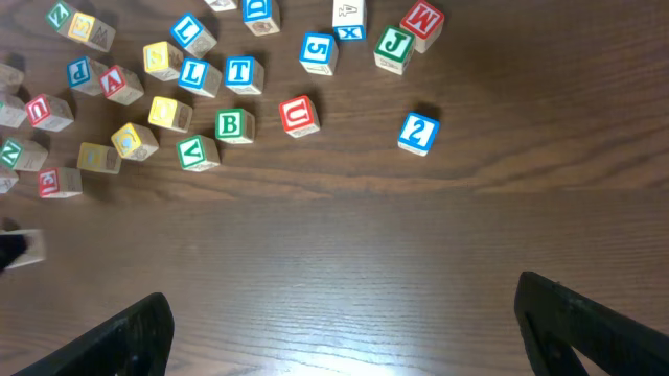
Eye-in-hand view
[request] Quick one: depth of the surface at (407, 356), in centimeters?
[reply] 32.8 centimeters
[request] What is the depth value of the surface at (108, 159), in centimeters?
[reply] 38.5 centimeters
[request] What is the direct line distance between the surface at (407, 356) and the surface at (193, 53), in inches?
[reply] 15.4 inches
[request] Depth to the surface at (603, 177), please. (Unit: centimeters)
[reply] 30.4 centimeters
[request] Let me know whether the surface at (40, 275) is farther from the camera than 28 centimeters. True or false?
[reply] true
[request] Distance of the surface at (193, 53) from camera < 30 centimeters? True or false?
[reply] false
